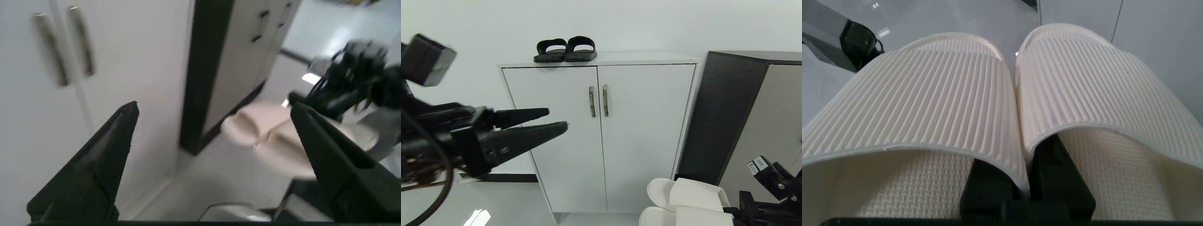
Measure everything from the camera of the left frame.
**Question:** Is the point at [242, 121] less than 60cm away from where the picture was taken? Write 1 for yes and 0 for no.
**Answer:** 1

